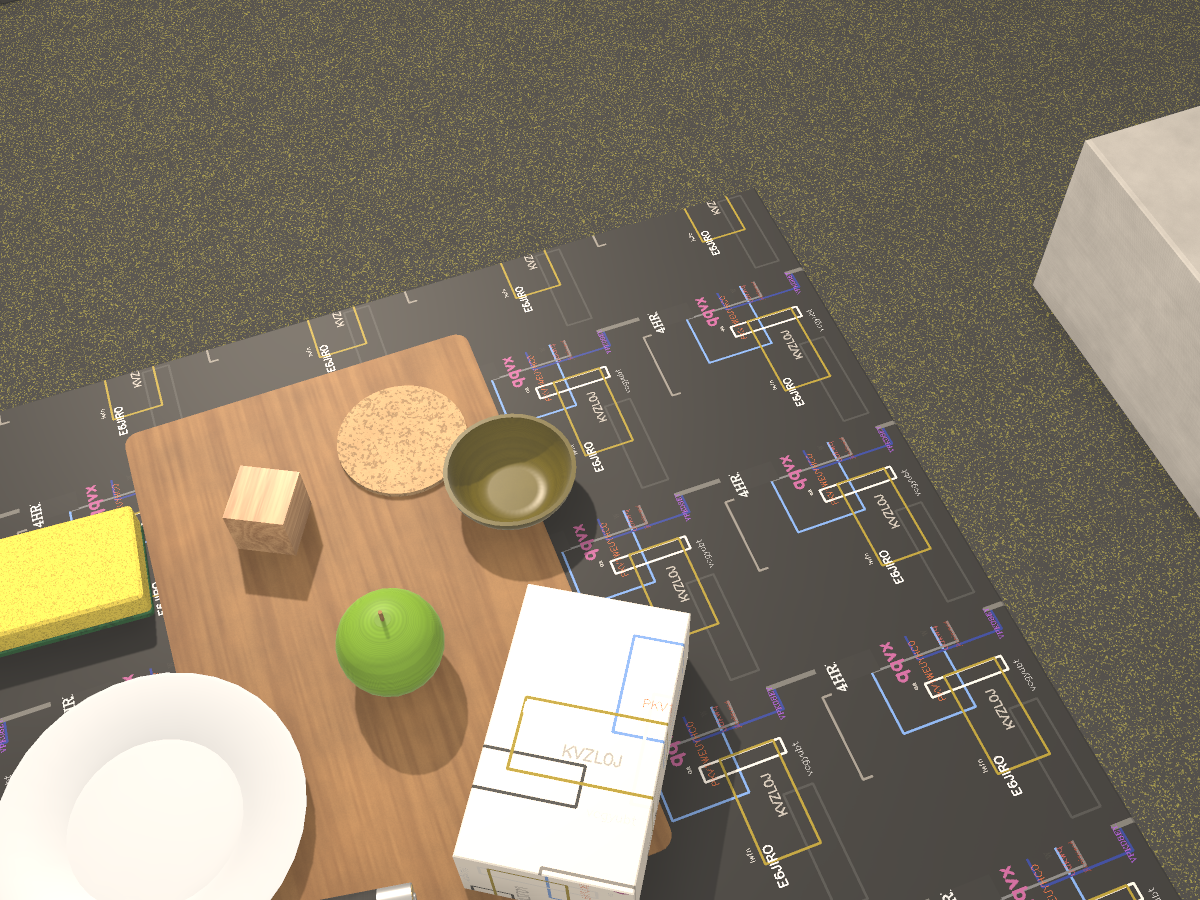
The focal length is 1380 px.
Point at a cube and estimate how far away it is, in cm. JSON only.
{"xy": [267, 510], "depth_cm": 90.5}
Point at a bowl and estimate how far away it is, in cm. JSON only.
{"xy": [509, 471], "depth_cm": 96.1}
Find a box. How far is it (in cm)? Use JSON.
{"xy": [575, 750], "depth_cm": 78.7}
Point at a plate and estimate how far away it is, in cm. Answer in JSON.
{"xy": [155, 797], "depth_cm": 83.8}
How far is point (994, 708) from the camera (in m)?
0.861
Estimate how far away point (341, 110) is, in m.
2.051
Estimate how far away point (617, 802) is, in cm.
77.0
